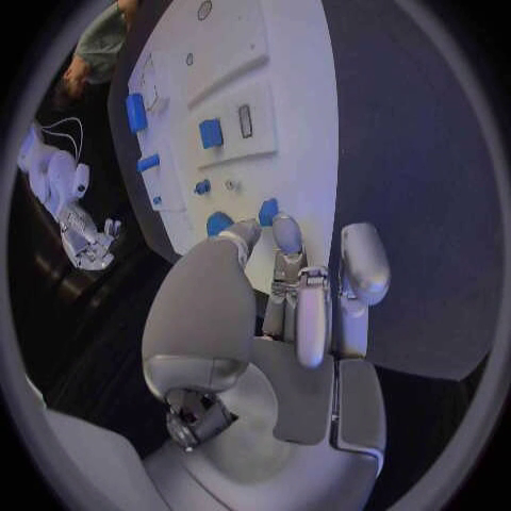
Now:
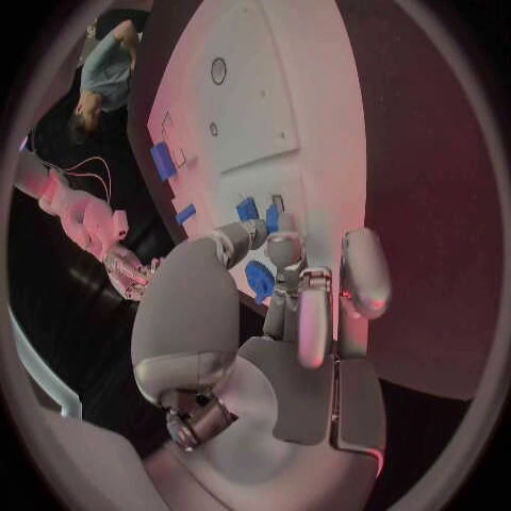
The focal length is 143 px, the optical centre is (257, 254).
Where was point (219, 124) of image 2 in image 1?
[196, 53]
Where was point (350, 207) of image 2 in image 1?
[320, 106]
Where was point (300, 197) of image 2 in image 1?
[267, 102]
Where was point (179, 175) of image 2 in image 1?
[149, 125]
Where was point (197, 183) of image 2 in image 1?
[165, 127]
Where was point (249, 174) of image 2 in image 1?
[217, 95]
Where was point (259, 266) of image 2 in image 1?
[219, 212]
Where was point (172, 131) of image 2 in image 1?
[151, 70]
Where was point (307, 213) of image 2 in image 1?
[273, 122]
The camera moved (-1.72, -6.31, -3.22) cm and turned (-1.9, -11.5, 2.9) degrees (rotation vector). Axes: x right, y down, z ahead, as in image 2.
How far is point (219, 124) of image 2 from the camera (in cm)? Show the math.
Same point in image 1: (196, 53)
Lens distortion: too large to triangulate
Depth by eye ≈ 12.1 cm
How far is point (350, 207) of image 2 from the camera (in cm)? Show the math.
Same point in image 1: (320, 106)
Lens distortion: too large to triangulate
Depth by eye ≈ 9.7 cm
